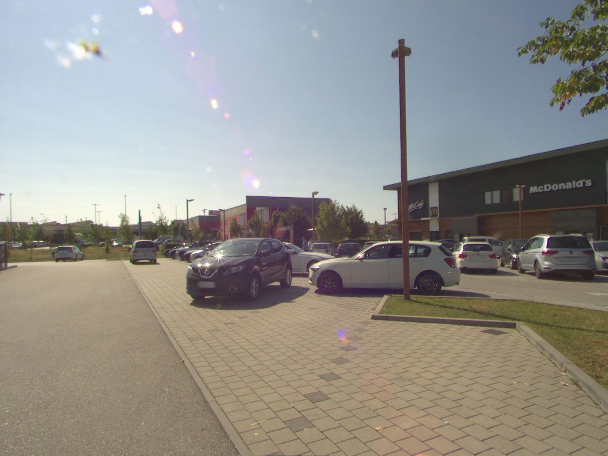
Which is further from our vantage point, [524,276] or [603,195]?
[603,195]

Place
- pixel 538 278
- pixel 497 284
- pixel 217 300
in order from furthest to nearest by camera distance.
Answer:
pixel 538 278 → pixel 497 284 → pixel 217 300

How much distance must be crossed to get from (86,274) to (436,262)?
15.4 meters

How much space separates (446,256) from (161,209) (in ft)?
139

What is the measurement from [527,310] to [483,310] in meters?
0.82

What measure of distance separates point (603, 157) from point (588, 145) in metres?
2.04

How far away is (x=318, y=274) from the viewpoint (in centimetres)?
1075

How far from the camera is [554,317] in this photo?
7003 millimetres

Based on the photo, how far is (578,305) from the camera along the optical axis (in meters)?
8.56

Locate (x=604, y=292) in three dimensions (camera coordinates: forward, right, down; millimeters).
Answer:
(10787, 8491, 1743)

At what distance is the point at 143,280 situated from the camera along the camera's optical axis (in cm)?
1507

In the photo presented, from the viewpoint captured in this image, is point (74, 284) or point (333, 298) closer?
point (333, 298)

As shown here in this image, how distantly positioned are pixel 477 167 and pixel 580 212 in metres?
11.4

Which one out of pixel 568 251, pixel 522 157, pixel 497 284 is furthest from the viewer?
pixel 522 157

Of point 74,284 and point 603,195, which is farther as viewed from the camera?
point 603,195

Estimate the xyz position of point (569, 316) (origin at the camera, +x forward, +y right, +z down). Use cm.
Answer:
(711, 495, 159)

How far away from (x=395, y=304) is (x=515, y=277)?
9715 millimetres

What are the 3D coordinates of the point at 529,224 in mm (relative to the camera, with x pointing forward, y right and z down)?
(39700, 23450, -376)

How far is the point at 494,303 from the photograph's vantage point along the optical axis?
860 centimetres

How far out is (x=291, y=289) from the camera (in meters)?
11.6

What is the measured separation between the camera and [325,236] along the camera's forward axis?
34.9 m

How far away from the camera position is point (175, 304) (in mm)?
9132

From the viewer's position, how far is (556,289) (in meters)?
11.3
